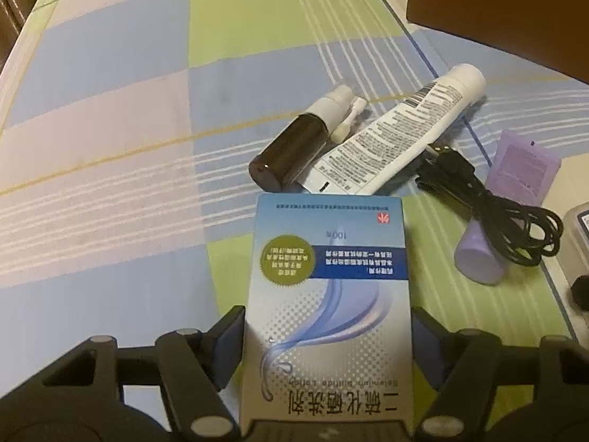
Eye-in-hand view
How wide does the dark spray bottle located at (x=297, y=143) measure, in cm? roughly 2 centimetres
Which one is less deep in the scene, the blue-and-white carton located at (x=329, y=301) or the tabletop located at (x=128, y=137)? the blue-and-white carton
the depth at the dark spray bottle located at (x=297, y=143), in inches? roughly 8 inches
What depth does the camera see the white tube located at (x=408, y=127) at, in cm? roughly 23 centimetres
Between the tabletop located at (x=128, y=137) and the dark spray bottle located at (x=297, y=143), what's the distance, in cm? roughly 12 centimetres
